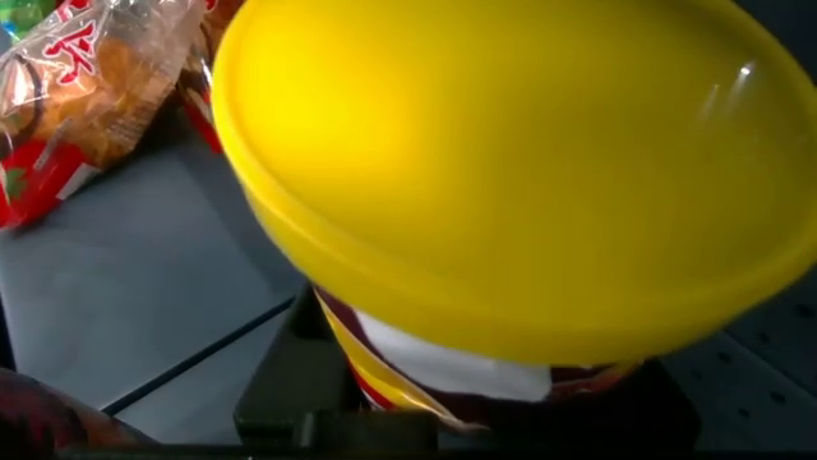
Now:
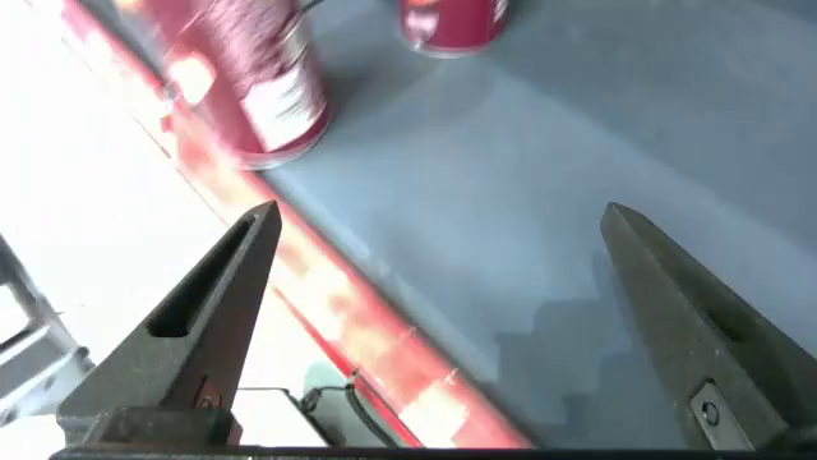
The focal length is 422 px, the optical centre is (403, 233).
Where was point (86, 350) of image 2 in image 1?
out of view
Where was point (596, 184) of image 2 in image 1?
out of view
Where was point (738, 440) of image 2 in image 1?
on the gripper
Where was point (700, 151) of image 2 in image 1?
out of view
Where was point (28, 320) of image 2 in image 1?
out of view
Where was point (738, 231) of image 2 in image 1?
out of view
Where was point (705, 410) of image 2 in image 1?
on the gripper
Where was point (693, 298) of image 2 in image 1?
on the gripper
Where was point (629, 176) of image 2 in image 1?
out of view
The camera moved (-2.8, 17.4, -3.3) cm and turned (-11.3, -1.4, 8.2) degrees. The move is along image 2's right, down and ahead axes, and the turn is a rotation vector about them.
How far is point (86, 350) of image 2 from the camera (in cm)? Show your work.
In image 1: out of view, so can't triangulate
Depth: about 37.3 cm
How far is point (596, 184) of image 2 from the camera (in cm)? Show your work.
In image 1: out of view, so can't triangulate
Depth: about 20.2 cm
